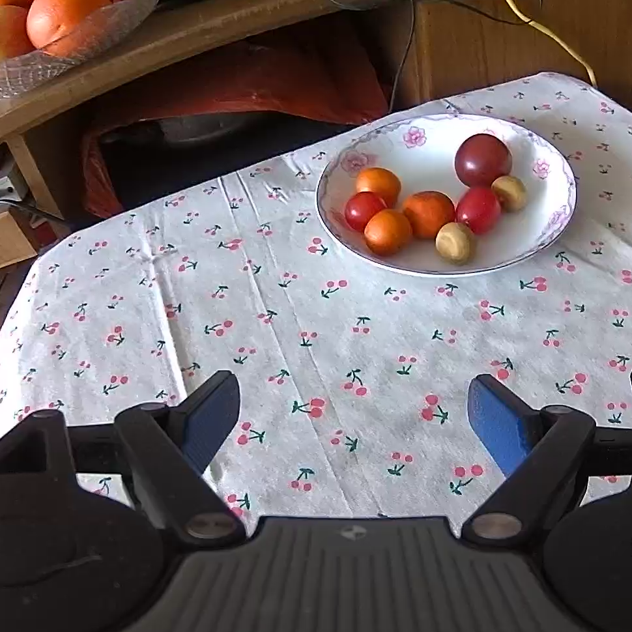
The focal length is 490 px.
Prompt: Is it false that the dark tomato located at (481,158) is bigger than the white floral plate located at (419,146) in real life?
Response: yes

Prompt: Which way should the white floral plate located at (419,146) slide to reach the farther side edge of the photo, left or right?
Response: left

Prompt: Which would take more wrapping paper to cover completely, the dark tomato located at (481,158) or the white floral plate located at (419,146)?
Response: the white floral plate

Prompt: Suppose a robot must pull the dark tomato located at (481,158), not push it, so it ends up further off-centre in the image. Which side of the dark tomato located at (481,158) should the gripper hold, left or right?
Response: right

